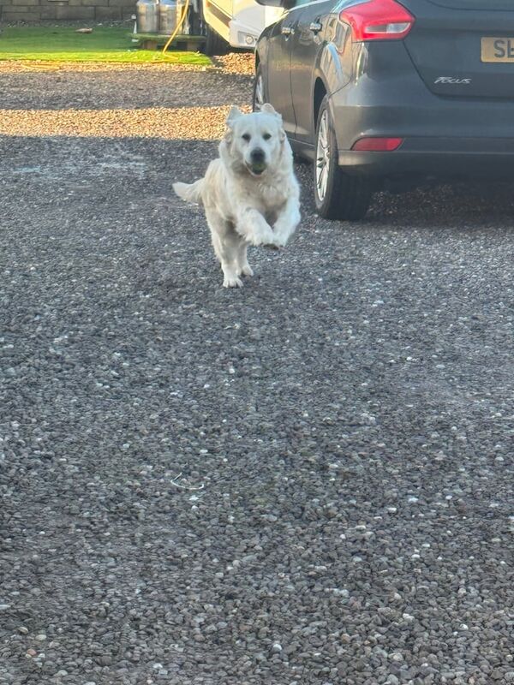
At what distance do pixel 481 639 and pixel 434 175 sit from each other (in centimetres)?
541

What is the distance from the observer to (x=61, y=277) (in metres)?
7.40

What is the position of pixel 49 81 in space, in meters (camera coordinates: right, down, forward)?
(-2.84, -3.56, 17.67)

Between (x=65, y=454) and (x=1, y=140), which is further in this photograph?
(x=1, y=140)

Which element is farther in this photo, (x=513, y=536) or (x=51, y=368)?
(x=51, y=368)

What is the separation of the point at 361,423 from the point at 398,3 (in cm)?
385

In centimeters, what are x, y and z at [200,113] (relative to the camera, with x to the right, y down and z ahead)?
(-64, -263, 1488)

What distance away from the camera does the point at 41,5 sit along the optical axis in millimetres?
27859

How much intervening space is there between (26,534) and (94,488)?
0.41 m

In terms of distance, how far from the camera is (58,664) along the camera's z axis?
315 centimetres

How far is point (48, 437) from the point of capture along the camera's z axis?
477 cm

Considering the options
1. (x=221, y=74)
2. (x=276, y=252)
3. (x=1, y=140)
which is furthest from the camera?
(x=221, y=74)

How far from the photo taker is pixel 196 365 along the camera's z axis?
571 cm

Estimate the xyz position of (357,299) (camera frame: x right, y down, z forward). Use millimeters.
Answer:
(530, -228, 6812)

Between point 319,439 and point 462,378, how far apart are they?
1.01 meters

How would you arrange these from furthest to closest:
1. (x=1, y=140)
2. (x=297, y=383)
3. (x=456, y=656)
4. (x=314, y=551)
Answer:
(x=1, y=140)
(x=297, y=383)
(x=314, y=551)
(x=456, y=656)

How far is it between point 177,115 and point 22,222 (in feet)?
19.8

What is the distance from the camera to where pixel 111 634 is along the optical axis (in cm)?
331

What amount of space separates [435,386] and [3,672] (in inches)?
107

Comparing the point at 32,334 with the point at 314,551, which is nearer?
the point at 314,551

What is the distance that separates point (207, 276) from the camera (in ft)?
24.4

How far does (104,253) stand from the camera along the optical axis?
8.08 metres

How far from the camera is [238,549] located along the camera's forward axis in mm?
3840
